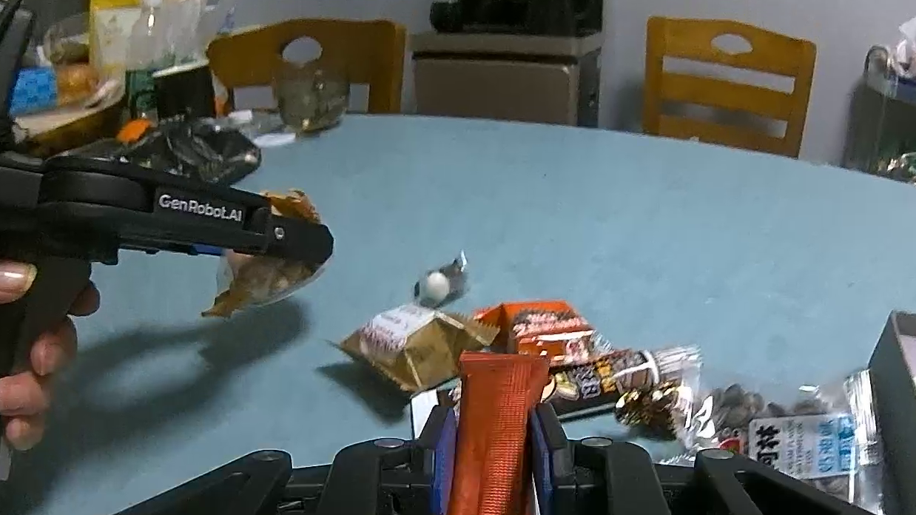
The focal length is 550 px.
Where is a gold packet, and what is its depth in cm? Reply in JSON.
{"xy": [411, 345], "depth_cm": 24.1}
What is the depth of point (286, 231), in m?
0.207
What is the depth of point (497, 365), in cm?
14.2
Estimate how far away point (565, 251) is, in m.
0.376
